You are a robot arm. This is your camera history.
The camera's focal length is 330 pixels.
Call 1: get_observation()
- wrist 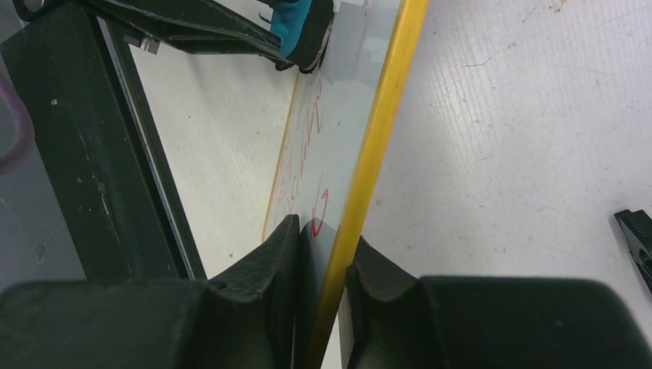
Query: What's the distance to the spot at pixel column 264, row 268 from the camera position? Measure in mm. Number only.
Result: 88
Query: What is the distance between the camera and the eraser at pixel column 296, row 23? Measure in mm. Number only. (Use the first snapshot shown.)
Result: 164
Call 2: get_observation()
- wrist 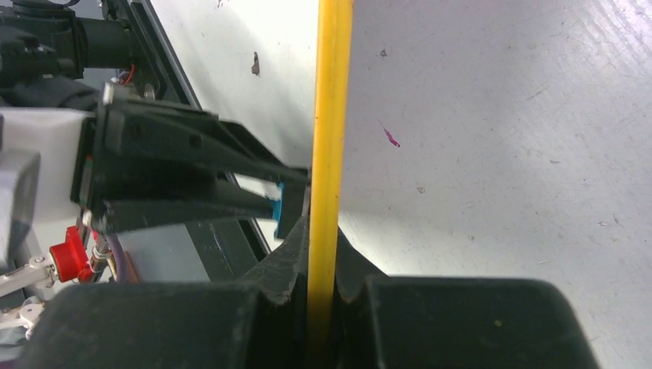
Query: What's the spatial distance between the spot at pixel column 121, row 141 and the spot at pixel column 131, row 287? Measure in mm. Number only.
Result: 159
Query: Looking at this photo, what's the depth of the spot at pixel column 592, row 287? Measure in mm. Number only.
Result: 170
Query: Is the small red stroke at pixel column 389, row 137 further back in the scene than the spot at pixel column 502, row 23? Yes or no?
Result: yes
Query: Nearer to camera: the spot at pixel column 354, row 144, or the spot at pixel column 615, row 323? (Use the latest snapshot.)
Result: spot at pixel column 615, row 323
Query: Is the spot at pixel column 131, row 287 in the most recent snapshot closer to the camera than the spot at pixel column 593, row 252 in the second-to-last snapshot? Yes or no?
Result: yes
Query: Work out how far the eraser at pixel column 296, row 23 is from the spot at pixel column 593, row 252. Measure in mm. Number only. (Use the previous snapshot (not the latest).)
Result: 252
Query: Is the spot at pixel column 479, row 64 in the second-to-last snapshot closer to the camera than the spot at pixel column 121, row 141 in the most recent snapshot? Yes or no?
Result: no
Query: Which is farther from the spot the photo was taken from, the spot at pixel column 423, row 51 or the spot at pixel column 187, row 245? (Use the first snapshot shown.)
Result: spot at pixel column 187, row 245
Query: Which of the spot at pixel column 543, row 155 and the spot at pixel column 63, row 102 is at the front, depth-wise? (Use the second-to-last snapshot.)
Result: spot at pixel column 543, row 155
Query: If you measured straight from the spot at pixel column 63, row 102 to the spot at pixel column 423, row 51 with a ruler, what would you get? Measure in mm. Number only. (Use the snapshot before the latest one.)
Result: 375
